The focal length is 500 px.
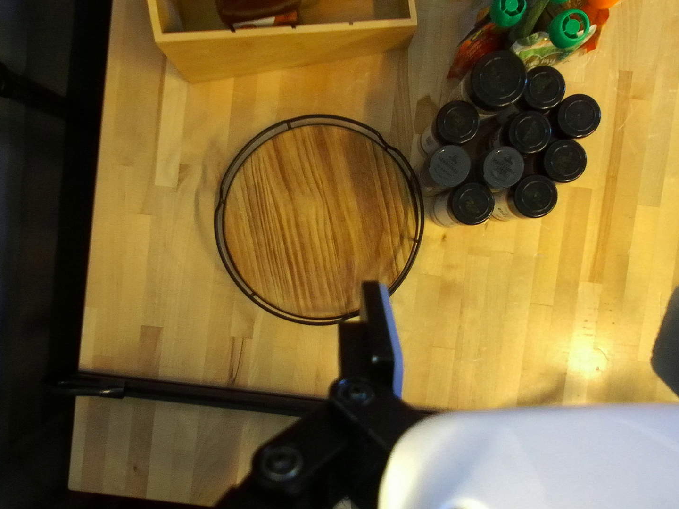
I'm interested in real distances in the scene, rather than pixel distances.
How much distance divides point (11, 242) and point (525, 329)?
69.8 cm

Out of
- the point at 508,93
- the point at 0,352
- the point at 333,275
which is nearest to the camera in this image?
the point at 508,93

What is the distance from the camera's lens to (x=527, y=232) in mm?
619

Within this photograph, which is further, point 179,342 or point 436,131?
point 179,342

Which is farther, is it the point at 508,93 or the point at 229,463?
the point at 229,463

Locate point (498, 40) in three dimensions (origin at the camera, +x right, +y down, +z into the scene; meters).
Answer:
(0.160, -0.216, 0.512)

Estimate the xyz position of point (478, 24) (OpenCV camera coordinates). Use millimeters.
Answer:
(143, -238, 524)

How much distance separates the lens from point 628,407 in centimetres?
8.2

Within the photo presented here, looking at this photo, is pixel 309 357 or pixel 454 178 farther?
pixel 309 357

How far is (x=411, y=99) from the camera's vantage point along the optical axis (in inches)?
24.04

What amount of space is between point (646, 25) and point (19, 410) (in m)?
0.983

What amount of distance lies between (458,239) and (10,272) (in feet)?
2.003

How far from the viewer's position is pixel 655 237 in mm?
623

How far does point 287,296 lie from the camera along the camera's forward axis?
23.21 inches

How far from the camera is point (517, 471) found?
7.1 cm

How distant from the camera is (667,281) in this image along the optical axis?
0.624 metres

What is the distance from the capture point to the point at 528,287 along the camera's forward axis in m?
0.621

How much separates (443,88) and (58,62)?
59.0 centimetres

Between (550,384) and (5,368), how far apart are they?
731 millimetres

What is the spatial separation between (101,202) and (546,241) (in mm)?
552

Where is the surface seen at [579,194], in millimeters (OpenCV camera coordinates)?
(292, -73, 619)

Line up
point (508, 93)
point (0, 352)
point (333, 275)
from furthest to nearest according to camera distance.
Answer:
point (0, 352) > point (333, 275) > point (508, 93)

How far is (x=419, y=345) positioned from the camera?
619 mm
